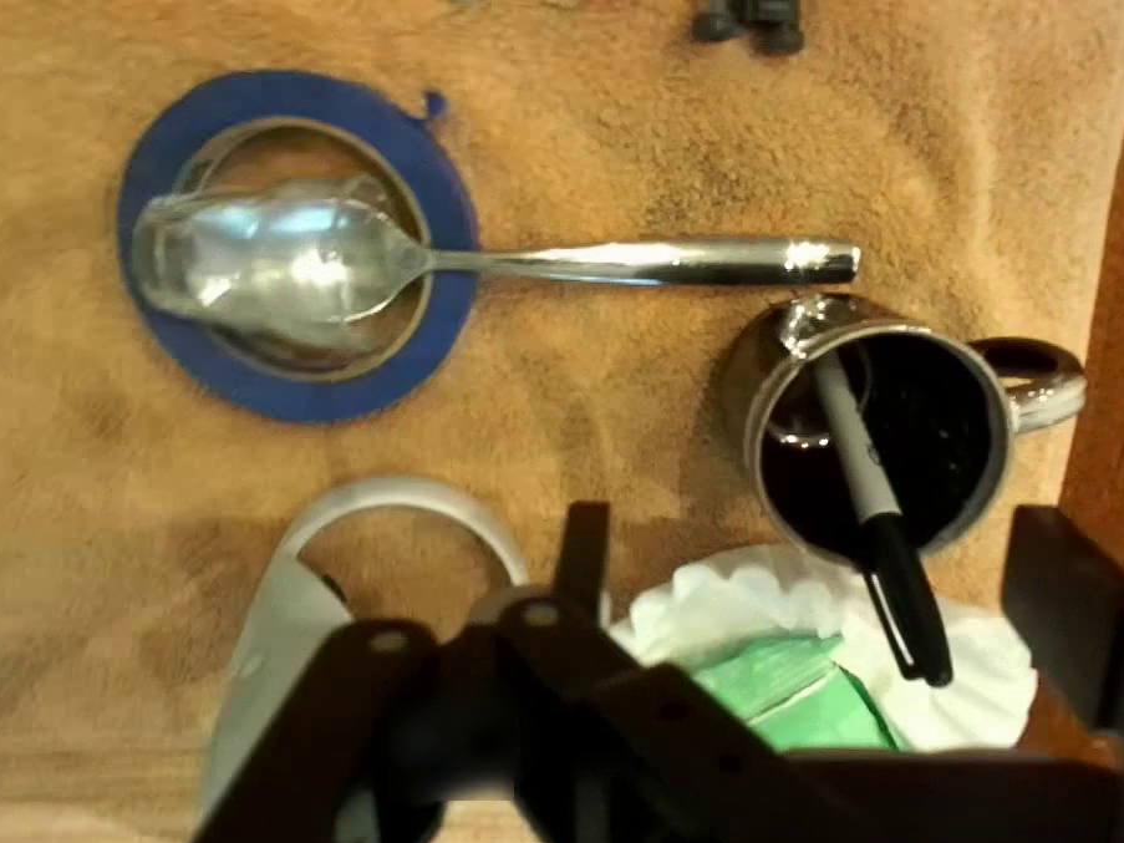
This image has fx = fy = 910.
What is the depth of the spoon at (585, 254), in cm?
28.2
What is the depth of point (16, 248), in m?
0.300
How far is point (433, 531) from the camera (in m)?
0.344
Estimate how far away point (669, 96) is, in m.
0.294
